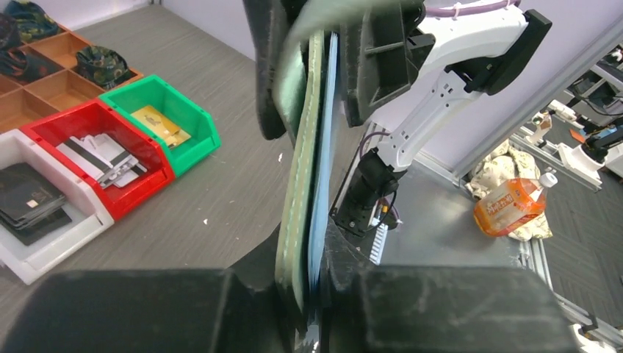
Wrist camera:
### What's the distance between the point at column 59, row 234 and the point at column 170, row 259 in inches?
6.1 in

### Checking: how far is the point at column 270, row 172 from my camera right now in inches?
26.7 in

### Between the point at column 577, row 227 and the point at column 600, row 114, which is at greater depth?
The point at column 577, row 227

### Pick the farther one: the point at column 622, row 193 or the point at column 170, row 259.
The point at column 622, row 193

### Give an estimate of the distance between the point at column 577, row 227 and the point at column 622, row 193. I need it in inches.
64.6 in

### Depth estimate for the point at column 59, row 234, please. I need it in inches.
17.7 in

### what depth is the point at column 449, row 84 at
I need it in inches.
19.6 in

